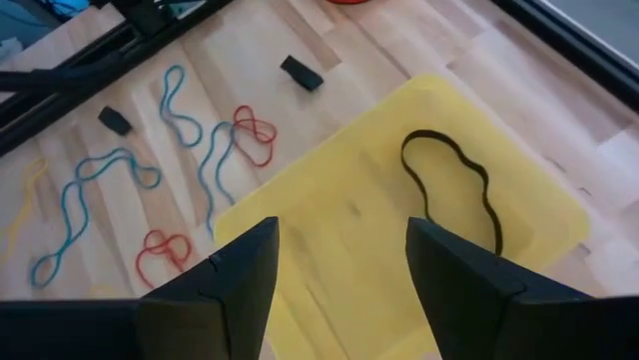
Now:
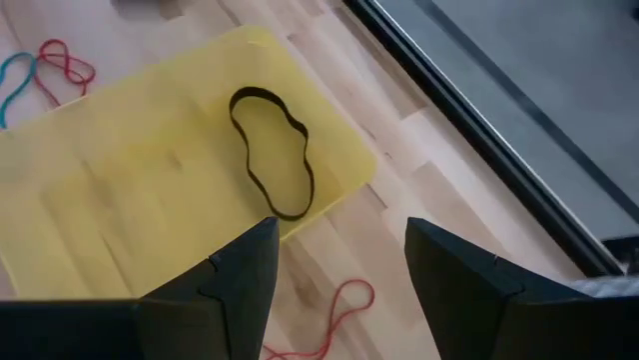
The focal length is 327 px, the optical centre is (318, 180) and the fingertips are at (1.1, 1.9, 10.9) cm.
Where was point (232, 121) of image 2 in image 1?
[403, 164]
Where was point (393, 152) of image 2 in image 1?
[591, 186]
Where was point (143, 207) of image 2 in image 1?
[332, 254]
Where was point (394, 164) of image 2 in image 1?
[594, 201]
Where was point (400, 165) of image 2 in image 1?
[602, 201]
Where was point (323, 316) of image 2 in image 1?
out of view
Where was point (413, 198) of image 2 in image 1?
[626, 243]
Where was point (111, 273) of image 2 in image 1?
[314, 316]
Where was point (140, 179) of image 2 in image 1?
[325, 227]
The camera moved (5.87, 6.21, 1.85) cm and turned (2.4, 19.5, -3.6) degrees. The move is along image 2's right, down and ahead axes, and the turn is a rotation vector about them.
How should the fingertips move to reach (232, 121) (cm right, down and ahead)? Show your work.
In image 1: (403, 164)
Lens distortion: small
Without the rotation = (403, 164) rotated by (-2.4, -19.5, 3.6) degrees = (290, 180)
Disparity in y = 180 - 121 = 59 px
Pixels from centre = 180 - 180 = 0 px
Depth = (focal length * move down - pixels from centre * move ahead) / disparity = (327 * 6.21 - 0 * 1.85) / 59 = (2030.67 - 0) / 59 = 2030.67 / 59 = 34.4 cm
Right of the camera = (x - centre x) * depth / focal length = (232 - 318) * 34.4 / 327 = -9.0 cm
Down from the camera = (y - centre y) * depth / focal length = (121 - 180) * 34.4 / 327 = -6.2 cm
Offset = (right, down, depth) - fingertips = (-9.0, -6.2, 34.4) - (1.1, 1.9, 10.9) = (-10.1, -8.1, 23.5) cm
Between the fingers? no
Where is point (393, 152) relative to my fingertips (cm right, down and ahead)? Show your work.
In image 1: (591, 186)
Lens distortion: small
Without the rotation = (591, 186) rotated by (-2.4, -19.5, 3.6) degrees = (439, 208)
Disparity in y = 208 - 152 = 56 px
Pixels from centre = 208 - 180 = 28 px
Depth = (focal length * move down - pixels from centre * move ahead) / disparity = (327 * 6.21 - 28 * 1.85) / 56 = (2030.67 - 51.8) / 56 = 1978.87 / 56 = 35.3 cm
Right of the camera = (x - centre x) * depth / focal length = (393 - 318) * 35.3 / 327 = 8.1 cm
Down from the camera = (y - centre y) * depth / focal length = (152 - 180) * 35.3 / 327 = -3.0 cm
Offset = (right, down, depth) - fingertips = (8.1, -3.0, 35.3) - (1.1, 1.9, 10.9) = (7.0, -4.9, 24.4) cm
Between the fingers? no
